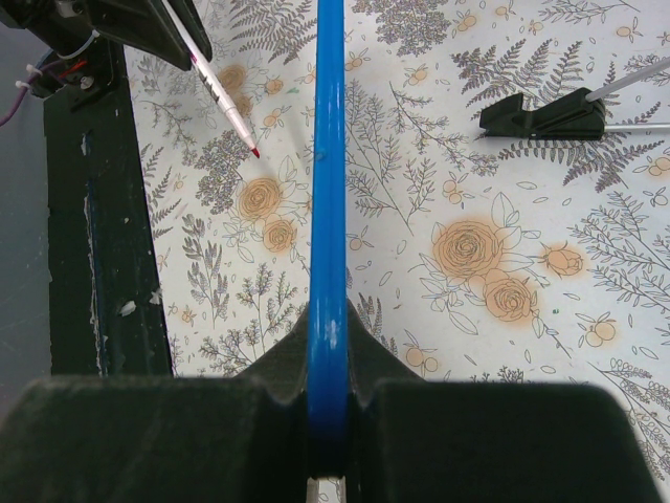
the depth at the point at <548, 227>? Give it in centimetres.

Approximately 25.4 centimetres

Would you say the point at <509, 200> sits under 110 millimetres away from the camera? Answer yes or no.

No

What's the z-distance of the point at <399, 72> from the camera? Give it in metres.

Approximately 0.334 metres

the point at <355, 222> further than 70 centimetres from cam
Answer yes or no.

No

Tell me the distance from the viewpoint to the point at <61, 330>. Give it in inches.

Approximately 14.5 inches

